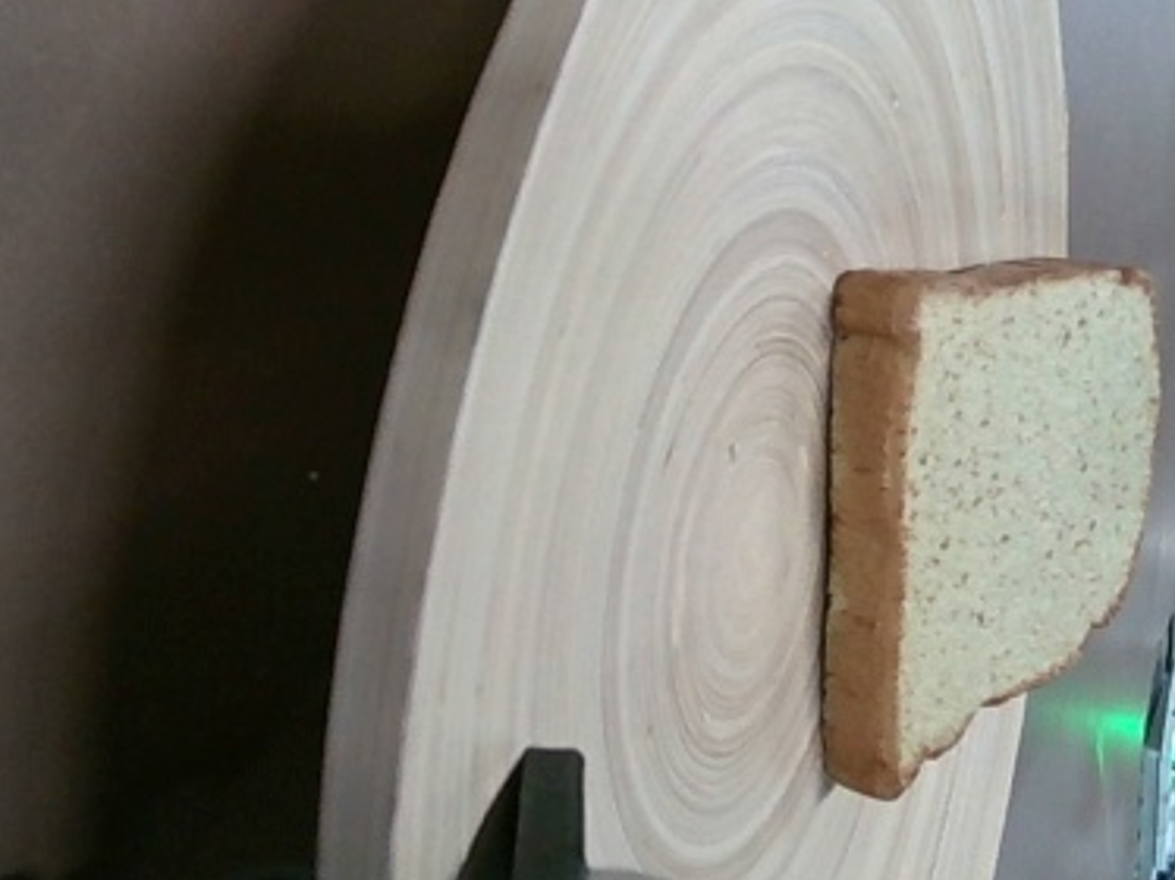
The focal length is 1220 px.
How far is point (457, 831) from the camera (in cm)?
11.8
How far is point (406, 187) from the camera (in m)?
0.16
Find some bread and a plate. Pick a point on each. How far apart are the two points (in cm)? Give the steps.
Bread: pixel (1016, 476), depth ≈ 28.3 cm
Plate: pixel (705, 221), depth ≈ 19.4 cm
Offset in the image plane ≈ 9.7 cm
Depth offset = 28.3 − 19.4 = 8.9 cm
Distance = √(offset in the image plane² + depth offset²) = √(9.7² + 8.9²) = 13.2 cm
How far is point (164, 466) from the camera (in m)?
0.13
